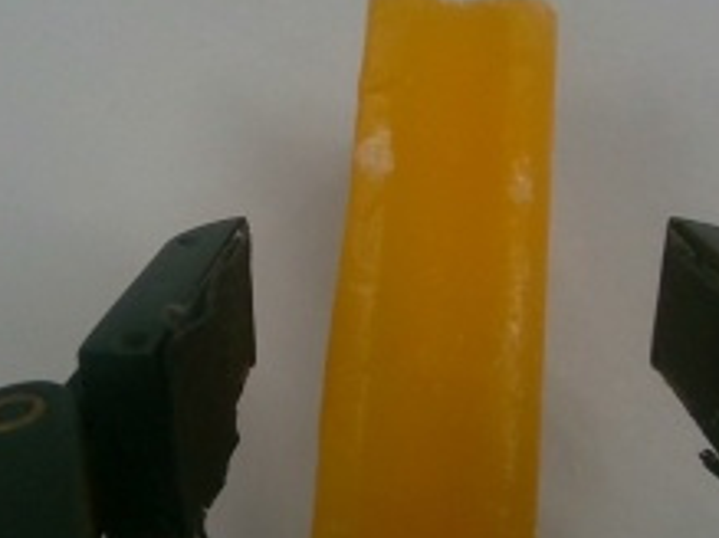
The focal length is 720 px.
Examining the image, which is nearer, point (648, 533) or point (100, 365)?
point (100, 365)

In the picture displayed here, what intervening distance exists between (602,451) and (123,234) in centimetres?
11.9

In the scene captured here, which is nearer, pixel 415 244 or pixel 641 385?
pixel 415 244

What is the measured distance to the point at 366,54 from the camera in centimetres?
10.1

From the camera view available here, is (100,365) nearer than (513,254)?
Yes

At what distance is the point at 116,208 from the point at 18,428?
0.11 m

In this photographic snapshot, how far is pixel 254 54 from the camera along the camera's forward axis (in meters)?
0.18

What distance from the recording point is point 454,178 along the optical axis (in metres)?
0.10

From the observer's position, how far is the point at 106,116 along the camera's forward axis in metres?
0.17

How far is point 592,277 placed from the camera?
0.16m

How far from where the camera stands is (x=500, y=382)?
90 millimetres

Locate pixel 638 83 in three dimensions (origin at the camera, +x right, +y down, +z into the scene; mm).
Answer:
(68, -45, 167)

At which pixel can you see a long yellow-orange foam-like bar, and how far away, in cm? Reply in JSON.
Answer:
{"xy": [441, 362], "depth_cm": 9.1}

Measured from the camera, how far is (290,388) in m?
0.16

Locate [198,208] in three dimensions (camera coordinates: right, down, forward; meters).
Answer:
(-0.038, -0.015, 0.169)

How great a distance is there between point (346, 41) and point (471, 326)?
10.6 cm

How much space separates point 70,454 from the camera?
64 millimetres

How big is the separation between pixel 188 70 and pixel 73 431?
12.8 cm
